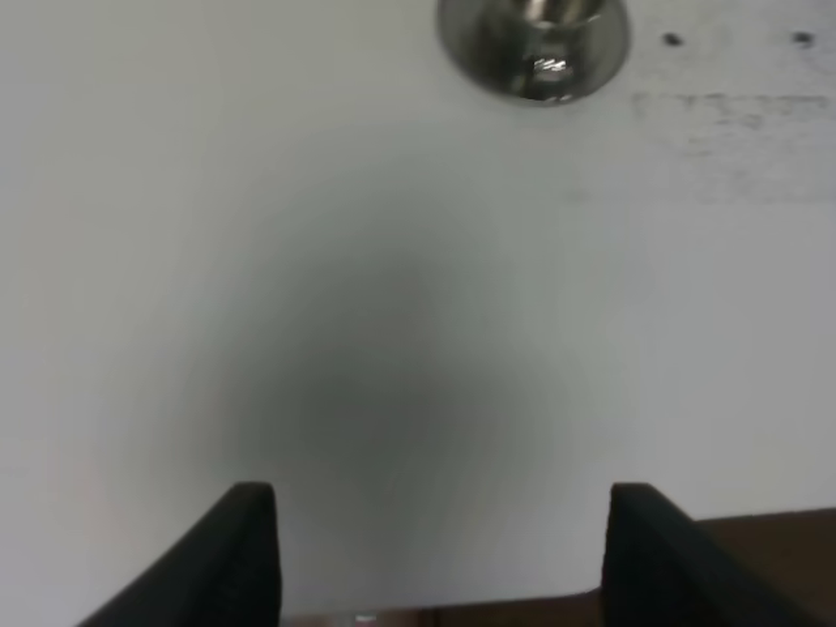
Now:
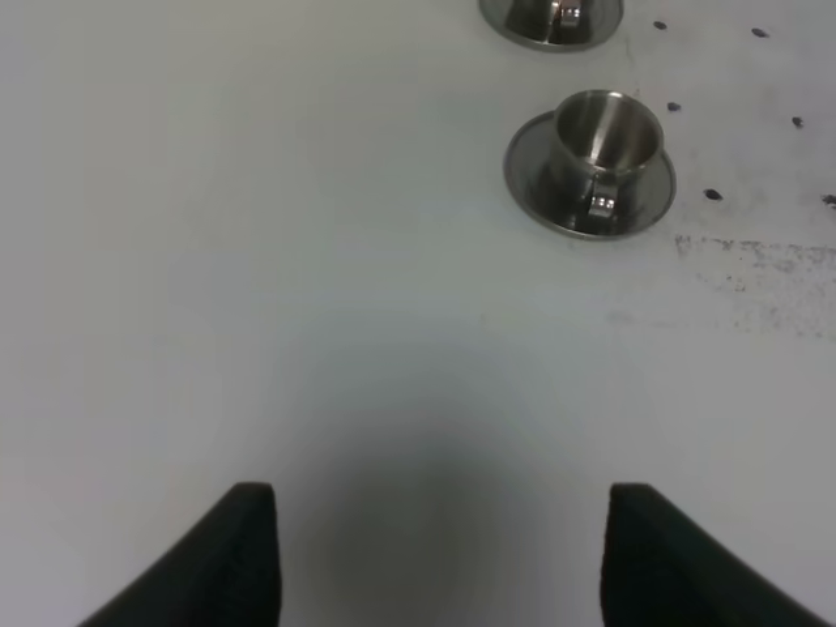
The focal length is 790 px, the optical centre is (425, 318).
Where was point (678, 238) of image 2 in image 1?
[636, 96]
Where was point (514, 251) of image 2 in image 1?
[453, 126]
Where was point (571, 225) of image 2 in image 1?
[518, 89]
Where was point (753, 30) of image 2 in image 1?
out of view
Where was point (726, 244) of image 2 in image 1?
[688, 100]
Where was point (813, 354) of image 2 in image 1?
[781, 222]
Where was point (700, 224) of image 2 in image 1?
[660, 76]
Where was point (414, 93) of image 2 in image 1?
out of view
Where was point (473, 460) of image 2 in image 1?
[423, 376]
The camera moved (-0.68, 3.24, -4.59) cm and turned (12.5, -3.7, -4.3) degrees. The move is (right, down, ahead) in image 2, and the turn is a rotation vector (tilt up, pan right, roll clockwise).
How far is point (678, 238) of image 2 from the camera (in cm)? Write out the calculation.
Match in image 1: (636, 96)
Lens distortion: small
With the camera's turn undone = (636, 96) rotated by (-12.5, 3.7, 4.3) degrees = (693, 289)
Shift in y = 289 − 238 = 51 px
Pixels from centre = 289 − 318 = -29 px
Depth = (focal length × move down − pixels from centre × move ahead) / shift = (790 × 3.24 − (-29) × (-4.59)) / 51 = (2559.6 − 133.11) / 51 = 2426.49 / 51 = 47.6 cm
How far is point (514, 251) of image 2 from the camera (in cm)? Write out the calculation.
Match in image 1: (453, 126)
Lens distortion: small
With the camera's turn undone = (453, 126) rotated by (-12.5, 3.7, 4.3) degrees = (511, 306)
Shift in y = 306 − 251 = 55 px
Pixels from centre = 306 − 318 = -12 px
Depth = (focal length × move down − pixels from centre × move ahead) / shift = (790 × 3.24 − (-12) × (-4.59)) / 55 = (2559.6 − 55.08) / 55 = 2504.52 / 55 = 45.5 cm
